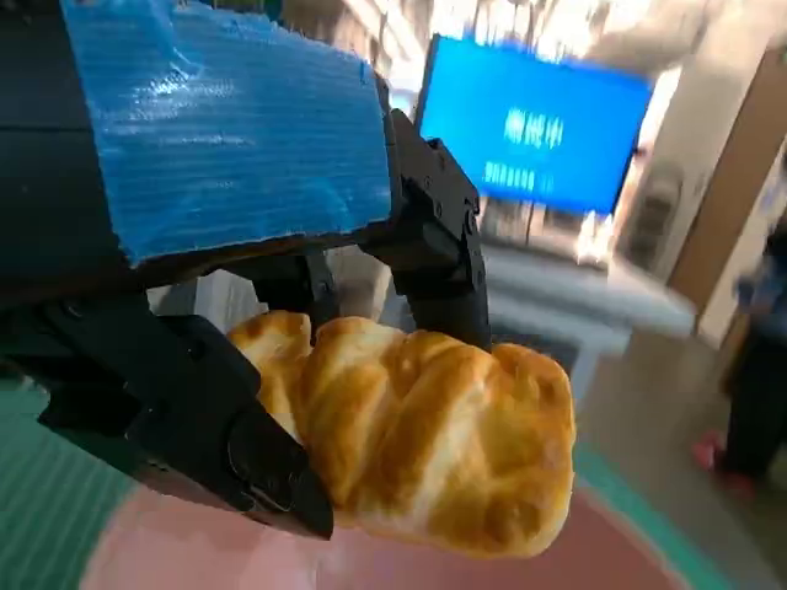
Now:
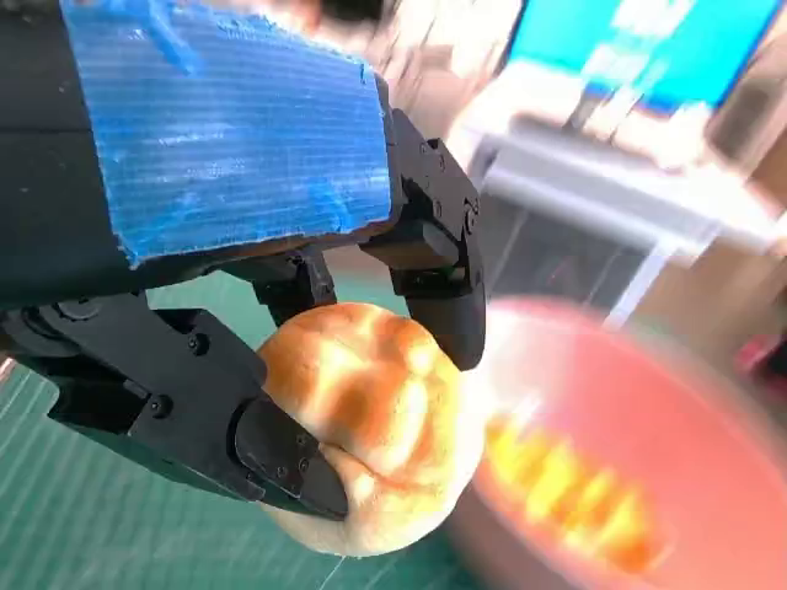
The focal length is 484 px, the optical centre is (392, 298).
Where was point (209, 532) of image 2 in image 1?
out of view
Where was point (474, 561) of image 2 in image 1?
out of view
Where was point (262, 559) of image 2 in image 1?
out of view
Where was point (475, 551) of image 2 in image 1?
out of view
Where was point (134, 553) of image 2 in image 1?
out of view
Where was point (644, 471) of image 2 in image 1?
out of view
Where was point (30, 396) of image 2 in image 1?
out of view
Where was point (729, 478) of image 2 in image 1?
out of view
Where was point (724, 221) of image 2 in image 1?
[643, 309]
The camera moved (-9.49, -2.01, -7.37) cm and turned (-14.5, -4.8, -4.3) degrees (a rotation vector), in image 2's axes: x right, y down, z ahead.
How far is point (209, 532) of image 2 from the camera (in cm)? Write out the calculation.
Match in image 1: out of view, so can't triangulate
Depth by eye ≈ 23.4 cm
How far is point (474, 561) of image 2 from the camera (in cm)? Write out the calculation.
Match in image 1: out of view, so can't triangulate
Depth by eye ≈ 25.9 cm
